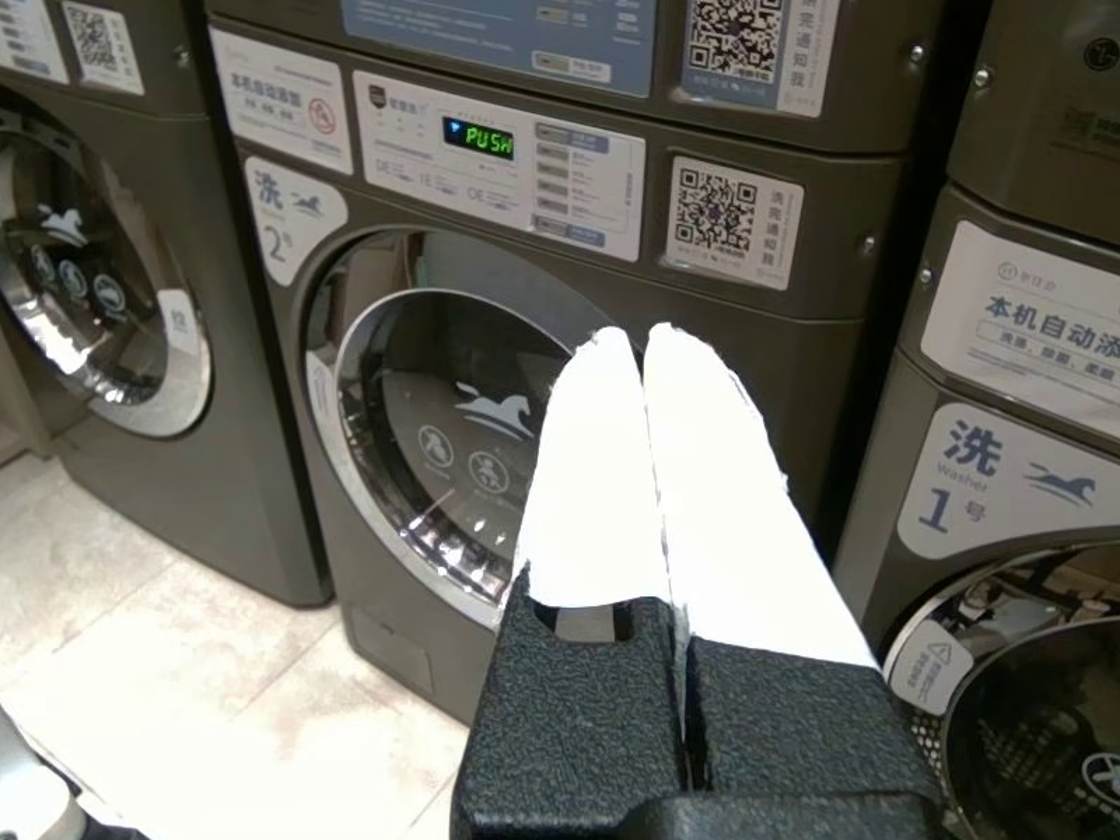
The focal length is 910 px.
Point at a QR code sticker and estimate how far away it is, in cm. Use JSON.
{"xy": [738, 3], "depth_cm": 58.3}
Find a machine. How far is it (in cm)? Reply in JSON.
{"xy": [41, 66], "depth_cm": 104.1}
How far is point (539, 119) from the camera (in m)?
0.703
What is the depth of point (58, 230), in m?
1.263
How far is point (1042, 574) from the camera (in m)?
0.666
